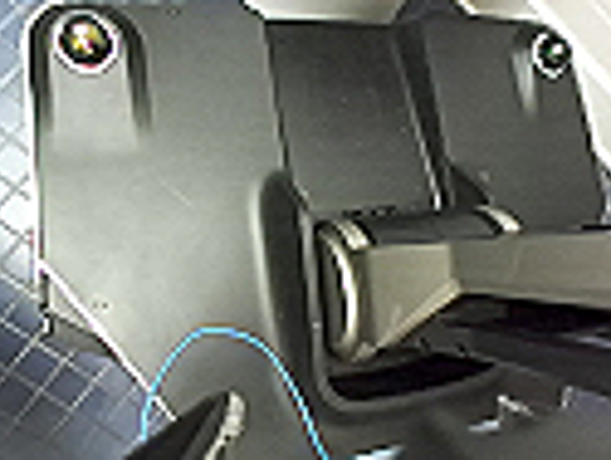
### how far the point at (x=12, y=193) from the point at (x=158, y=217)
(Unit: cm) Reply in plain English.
That's roughly 36.0 cm.

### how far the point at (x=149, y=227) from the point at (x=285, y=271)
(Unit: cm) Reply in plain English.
That's roughly 12.7 cm.

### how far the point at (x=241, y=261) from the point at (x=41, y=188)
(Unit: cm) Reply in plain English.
That's roughly 17.9 cm.

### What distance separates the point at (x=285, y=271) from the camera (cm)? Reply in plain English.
The camera is 39.1 cm from the point at (x=285, y=271).

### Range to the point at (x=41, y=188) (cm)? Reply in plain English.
Estimated at 35.5 cm.

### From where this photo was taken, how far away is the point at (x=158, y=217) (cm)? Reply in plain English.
It's 38.3 cm away.

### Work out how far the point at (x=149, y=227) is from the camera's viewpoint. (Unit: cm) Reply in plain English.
The depth is 37.8 cm.

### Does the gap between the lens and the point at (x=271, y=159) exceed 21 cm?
Yes.

